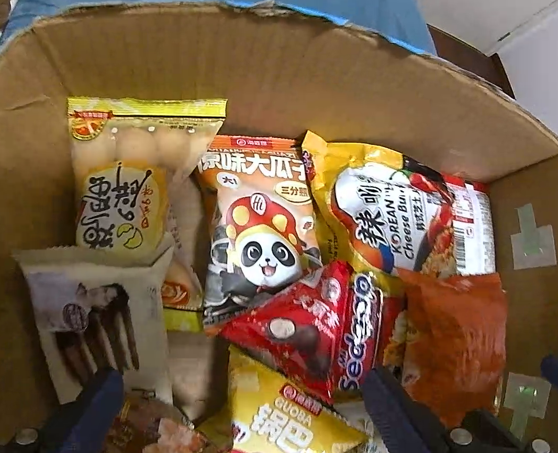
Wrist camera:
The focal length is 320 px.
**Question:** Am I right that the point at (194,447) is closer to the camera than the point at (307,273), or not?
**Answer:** Yes

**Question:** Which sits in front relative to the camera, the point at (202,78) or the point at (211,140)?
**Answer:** The point at (202,78)

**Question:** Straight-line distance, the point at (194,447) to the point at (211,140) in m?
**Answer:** 0.152 metres

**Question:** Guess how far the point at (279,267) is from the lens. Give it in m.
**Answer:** 0.159 metres

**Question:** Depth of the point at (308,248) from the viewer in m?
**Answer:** 0.172 metres

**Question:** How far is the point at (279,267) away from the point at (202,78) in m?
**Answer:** 0.100 metres

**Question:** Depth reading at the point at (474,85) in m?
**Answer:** 0.133 metres

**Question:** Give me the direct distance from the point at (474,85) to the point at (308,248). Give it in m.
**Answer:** 0.130 metres

